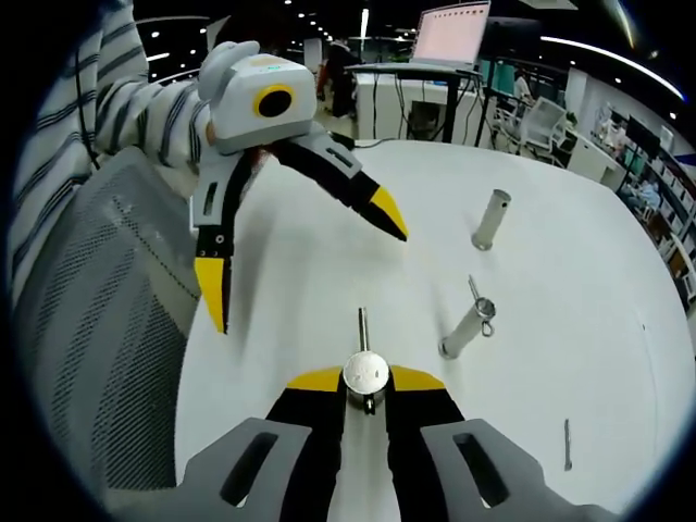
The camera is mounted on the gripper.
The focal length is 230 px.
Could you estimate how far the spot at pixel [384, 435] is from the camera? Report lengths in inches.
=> 4.6 inches
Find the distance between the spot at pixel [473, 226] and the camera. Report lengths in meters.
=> 0.244 meters
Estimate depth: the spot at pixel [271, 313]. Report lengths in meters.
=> 0.177 meters
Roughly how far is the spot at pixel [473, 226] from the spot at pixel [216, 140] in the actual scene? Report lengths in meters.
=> 0.266 meters
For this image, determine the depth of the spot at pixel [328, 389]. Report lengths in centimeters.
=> 8.5 centimeters
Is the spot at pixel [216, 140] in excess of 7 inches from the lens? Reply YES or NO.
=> NO
